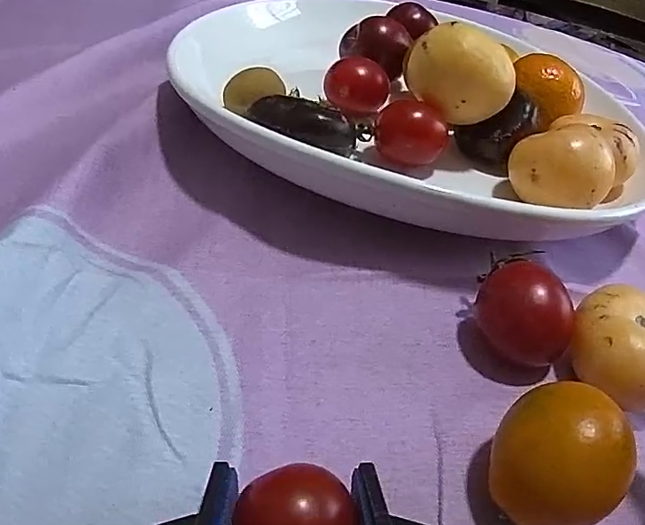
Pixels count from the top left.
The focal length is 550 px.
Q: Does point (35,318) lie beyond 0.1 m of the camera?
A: Yep.
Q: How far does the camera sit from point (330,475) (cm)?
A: 10.9 cm.
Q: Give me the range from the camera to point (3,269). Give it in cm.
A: 15.0 cm.
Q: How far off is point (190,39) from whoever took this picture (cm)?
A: 26.0 cm.
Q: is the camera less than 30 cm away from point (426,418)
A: Yep.
